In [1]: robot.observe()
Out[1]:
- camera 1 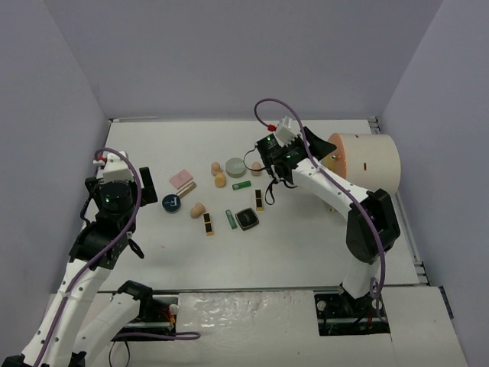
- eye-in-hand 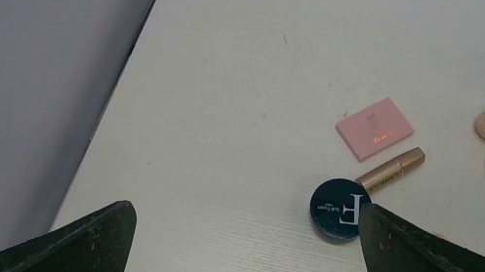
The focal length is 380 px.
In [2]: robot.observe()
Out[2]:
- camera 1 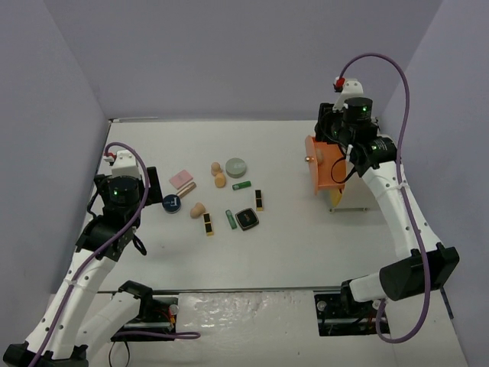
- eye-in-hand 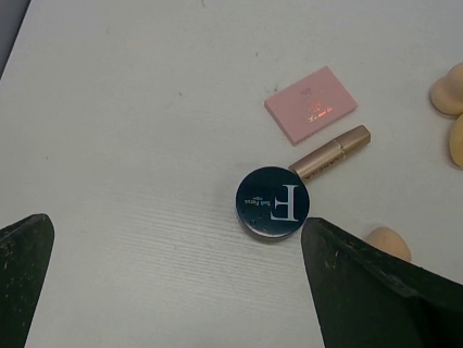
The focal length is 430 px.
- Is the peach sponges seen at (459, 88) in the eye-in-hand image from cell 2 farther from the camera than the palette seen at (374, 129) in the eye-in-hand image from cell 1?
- no
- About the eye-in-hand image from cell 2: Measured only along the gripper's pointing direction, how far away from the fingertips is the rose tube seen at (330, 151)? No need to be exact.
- 178 millimetres
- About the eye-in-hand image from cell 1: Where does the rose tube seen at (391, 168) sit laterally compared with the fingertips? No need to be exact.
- right: 144 millimetres
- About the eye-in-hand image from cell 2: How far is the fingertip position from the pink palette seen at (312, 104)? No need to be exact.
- 297 millimetres
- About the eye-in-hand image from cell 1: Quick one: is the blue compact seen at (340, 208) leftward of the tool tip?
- no
